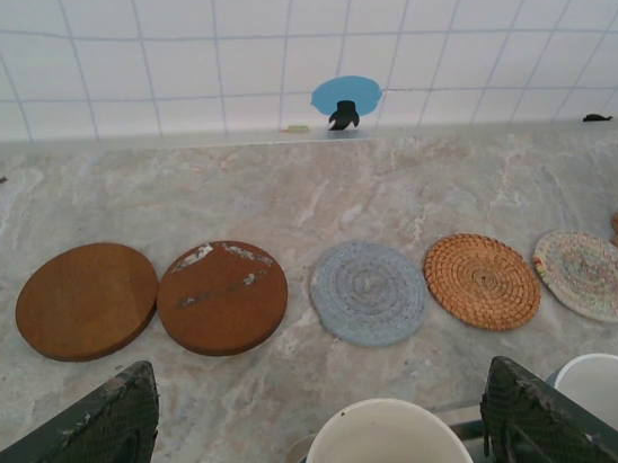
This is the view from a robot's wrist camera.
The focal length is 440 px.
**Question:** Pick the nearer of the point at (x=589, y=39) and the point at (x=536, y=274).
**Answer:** The point at (x=536, y=274) is closer to the camera.

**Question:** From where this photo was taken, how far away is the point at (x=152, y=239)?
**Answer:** Maybe 42.1 cm.

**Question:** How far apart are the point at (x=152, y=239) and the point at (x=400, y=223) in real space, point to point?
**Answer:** roughly 24.6 cm

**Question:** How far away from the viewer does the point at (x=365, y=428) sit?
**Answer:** Around 23.9 cm.

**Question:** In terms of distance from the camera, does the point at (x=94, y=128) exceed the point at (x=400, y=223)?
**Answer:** Yes

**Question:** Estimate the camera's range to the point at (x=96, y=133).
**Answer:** Maybe 53.8 cm.

